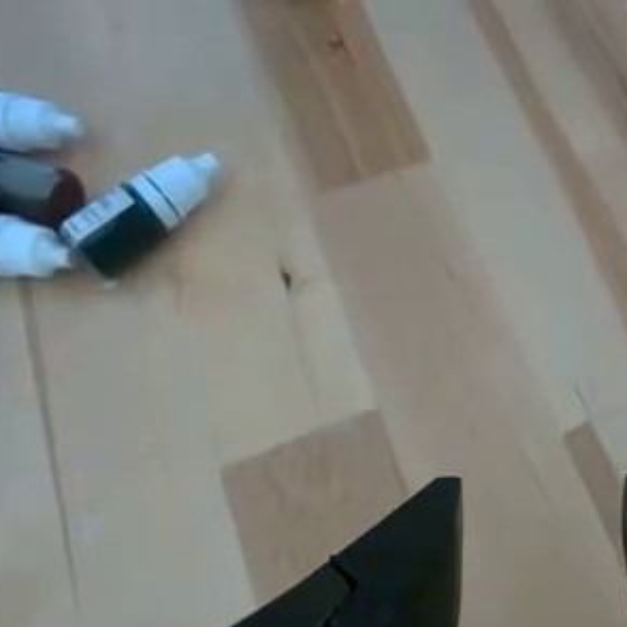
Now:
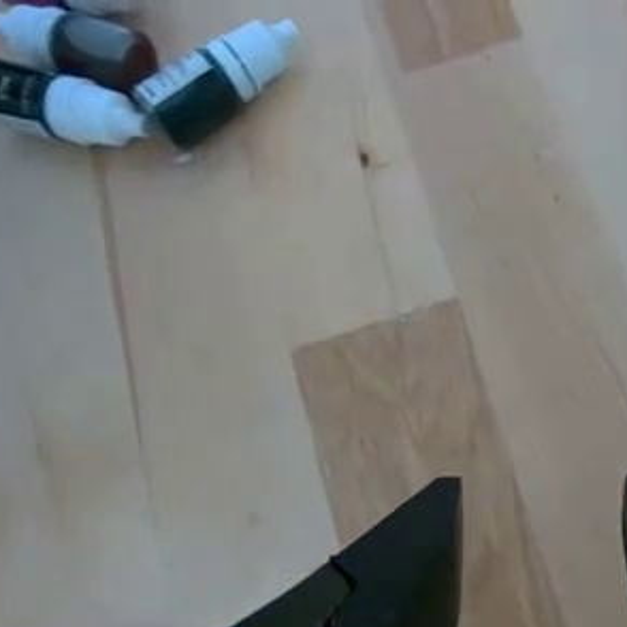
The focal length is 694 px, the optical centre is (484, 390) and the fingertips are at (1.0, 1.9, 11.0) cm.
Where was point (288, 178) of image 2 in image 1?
[214, 300]
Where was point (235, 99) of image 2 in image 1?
[159, 228]
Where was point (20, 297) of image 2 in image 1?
out of view
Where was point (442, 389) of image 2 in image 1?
[368, 496]
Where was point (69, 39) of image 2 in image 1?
out of view
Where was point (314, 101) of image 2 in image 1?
[237, 225]
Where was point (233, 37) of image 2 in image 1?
[155, 172]
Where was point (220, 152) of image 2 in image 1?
[147, 278]
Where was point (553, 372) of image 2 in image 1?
[473, 475]
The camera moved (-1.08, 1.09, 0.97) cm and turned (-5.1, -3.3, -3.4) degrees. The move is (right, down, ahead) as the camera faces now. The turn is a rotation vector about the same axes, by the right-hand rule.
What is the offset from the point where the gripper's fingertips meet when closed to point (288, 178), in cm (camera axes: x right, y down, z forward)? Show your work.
Match in image 1: (214, 300)
Lens distortion: small
Without the rotation = (214, 300) rotated by (5.1, 3.3, 3.4) degrees = (263, 224)
Disparity in y = 224 - 178 = 46 px
Pixels from centre = 224 - 390 = -166 px
Depth = (focal length * move down - pixels from centre * move ahead) / disparity = (694 * 1.09 - (-166) * 0.97) / 46 = (756.46 - (-161.02)) / 46 = 917.48 / 46 = 19.9 cm
Right of the camera = (x - centre x) * depth / focal length = (288 - 484) * 19.9 / 694 = -5.6 cm
Down from the camera = (y - centre y) * depth / focal length = (178 - 390) * 19.9 / 694 = -6.1 cm
From the fingertips = (right, down, depth) - fingertips = (-5.6, -6.1, 19.9) - (1.0, 1.9, 11.0) = (-6.6, -8.0, 8.9) cm
Between the fingers? no
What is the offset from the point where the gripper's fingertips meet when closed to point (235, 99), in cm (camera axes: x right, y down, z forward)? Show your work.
Match in image 1: (159, 228)
Lens distortion: small
Without the rotation = (159, 228) rotated by (5.1, 3.3, 3.4) degrees = (211, 148)
Disparity in y = 148 - 99 = 49 px
Pixels from centre = 148 - 390 = -242 px
Depth = (focal length * move down - pixels from centre * move ahead) / disparity = (694 * 1.09 - (-242) * 0.97) / 49 = (756.46 - (-234.74)) / 49 = 991.2 / 49 = 20.2 cm
Right of the camera = (x - centre x) * depth / focal length = (235 - 484) * 20.2 / 694 = -7.2 cm
Down from the camera = (y - centre y) * depth / focal length = (99 - 390) * 20.2 / 694 = -8.5 cm
From the fingertips = (right, down, depth) - fingertips = (-7.2, -8.5, 20.2) - (1.0, 1.9, 11.0) = (-8.2, -10.4, 9.2) cm
Between the fingers? no
